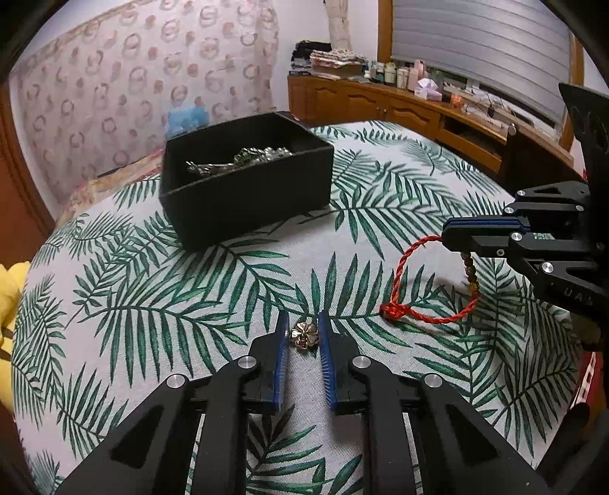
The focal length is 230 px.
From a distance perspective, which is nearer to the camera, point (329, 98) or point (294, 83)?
point (329, 98)

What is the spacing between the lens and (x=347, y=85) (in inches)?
49.70

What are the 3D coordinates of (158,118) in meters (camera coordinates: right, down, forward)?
(-1.177, -1.142, 1.369)

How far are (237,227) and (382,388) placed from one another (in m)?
0.147

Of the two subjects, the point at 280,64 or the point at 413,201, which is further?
the point at 280,64

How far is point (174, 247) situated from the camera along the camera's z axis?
17.2cm

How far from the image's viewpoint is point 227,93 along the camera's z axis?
5.057ft

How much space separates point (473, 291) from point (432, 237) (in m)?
0.047

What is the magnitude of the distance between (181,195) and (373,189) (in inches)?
6.86

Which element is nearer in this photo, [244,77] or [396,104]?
[396,104]

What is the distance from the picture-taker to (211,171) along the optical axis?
188 millimetres

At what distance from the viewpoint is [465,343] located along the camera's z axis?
11.8 cm

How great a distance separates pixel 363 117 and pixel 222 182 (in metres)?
1.538

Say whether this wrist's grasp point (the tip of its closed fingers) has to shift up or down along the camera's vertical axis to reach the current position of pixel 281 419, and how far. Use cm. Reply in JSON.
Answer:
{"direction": "down", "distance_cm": 4.6}

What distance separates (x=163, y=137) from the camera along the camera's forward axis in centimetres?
150.1

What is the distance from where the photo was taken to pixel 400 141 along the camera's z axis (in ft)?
1.033

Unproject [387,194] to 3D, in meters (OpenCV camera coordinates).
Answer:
(0.082, -0.064, 0.215)

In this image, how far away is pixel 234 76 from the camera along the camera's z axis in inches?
57.41

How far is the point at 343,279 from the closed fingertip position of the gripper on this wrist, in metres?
0.040

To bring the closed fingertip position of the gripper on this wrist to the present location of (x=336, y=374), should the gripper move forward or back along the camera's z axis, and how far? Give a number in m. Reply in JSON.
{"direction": "back", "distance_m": 0.056}

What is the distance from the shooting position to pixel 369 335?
12.7 cm

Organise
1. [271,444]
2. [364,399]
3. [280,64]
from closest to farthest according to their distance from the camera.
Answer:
[364,399] < [271,444] < [280,64]

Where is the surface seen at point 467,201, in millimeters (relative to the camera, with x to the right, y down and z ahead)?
(188, -67, 217)

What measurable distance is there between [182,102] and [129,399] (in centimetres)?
208.9

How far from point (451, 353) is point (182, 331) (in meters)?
0.168

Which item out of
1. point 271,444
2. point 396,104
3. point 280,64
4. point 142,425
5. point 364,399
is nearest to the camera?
point 142,425

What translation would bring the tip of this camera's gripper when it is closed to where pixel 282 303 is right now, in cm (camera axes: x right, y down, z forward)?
(-1.3, -0.8, 1.1)
